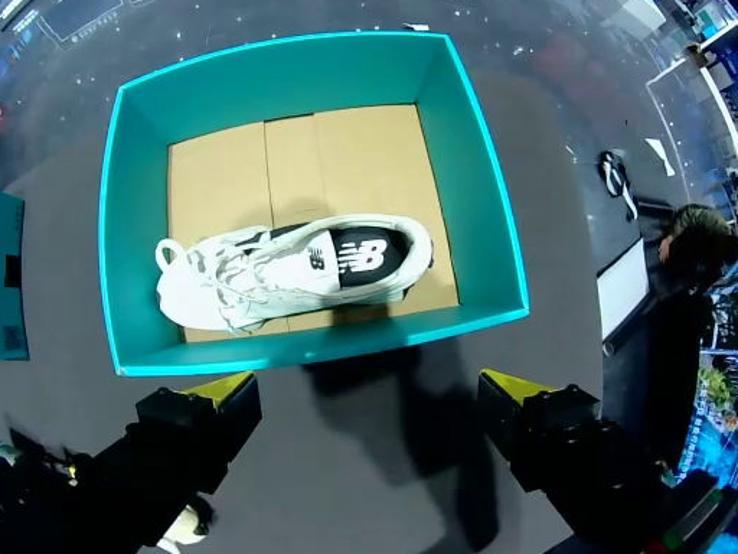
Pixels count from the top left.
- What's the depth to the point at [611, 279]? No need to be exact. Tell me briefly.
- Estimated at 116 centimetres.
- In this picture, how far from the camera is the white shoe near [291, 264]? No need to be exact. Tell me briefly.
- The camera is 26 centimetres from the white shoe near [291, 264].
- I want to know how far the point at [329, 65] is from the camera. No need to be exact. Tell me briefly.
- 28 centimetres or so.
- For this image, is the camera closer to the point at [405, 54] or not, when compared with the point at [369, 91]? (yes/no)
- yes
- In this picture, how far from the camera is the point at [284, 243]? No need to be exact. Tell me briefly.
- 26 centimetres from the camera.
- From the point at [276, 74], how far is the white shoe near [291, 264]? No need to be exact. Tell me briefly.
- Somewhere around 21 centimetres.
- Can you tell if the point at [276, 74] is closer to the camera than the point at [503, 406]? (yes/no)
- no
- Measure how far the point at [329, 65] and the point at [284, 243] are from each other. No need to be exact. Tell me briefly.
- About 21 centimetres apart.
